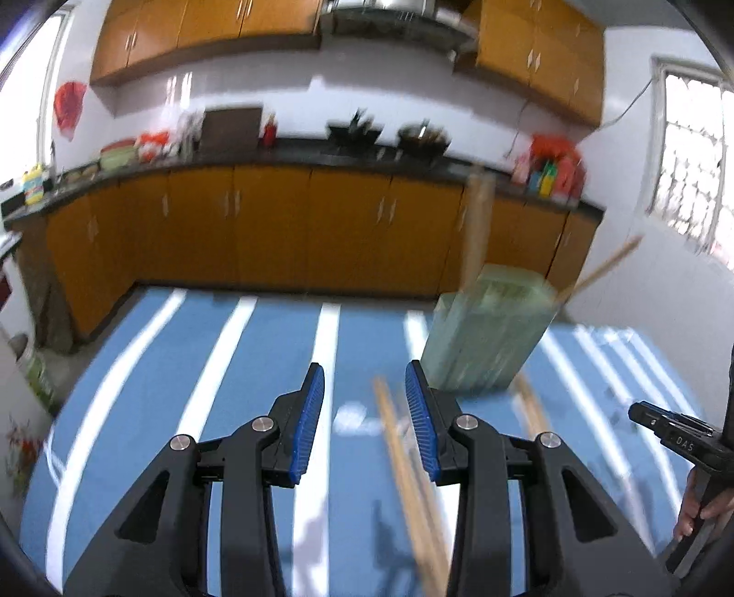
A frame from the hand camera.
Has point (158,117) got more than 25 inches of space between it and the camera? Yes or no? yes
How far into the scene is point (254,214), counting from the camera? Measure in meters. 1.267
